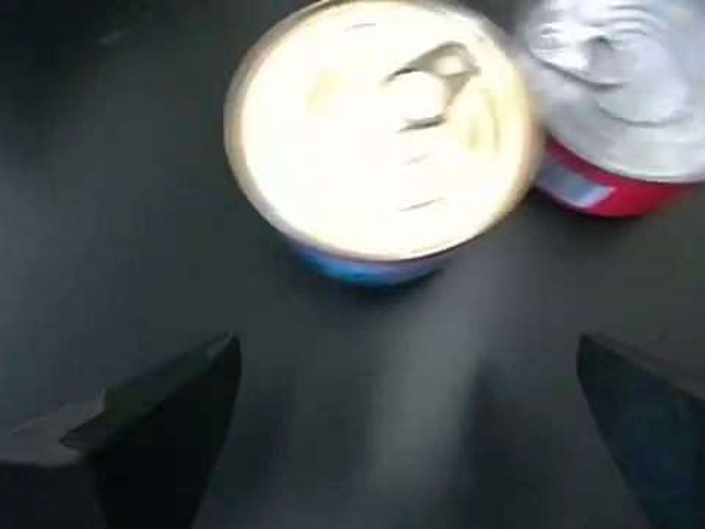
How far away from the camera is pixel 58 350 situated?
170 mm

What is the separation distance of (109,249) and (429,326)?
0.122m

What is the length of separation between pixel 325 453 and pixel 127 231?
109mm

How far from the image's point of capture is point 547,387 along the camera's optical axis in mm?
167

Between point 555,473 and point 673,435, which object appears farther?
point 555,473

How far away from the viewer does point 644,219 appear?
18.1 cm

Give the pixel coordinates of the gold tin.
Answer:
(379, 140)

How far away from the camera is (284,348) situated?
6.70 inches

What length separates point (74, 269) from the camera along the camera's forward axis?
0.177 m

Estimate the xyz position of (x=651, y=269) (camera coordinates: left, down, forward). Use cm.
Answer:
(-11.4, 0.2, 17.6)

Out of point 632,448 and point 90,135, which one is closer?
point 632,448

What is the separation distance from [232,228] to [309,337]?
50mm

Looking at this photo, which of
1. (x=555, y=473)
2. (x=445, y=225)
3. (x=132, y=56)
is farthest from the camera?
(x=132, y=56)

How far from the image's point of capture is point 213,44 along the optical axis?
0.199m

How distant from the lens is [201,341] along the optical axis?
171 millimetres

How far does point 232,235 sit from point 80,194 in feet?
0.201

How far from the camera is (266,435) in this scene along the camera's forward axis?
163 millimetres

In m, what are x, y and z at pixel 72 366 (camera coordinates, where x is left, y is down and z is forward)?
(0.098, 0.036, 0.169)
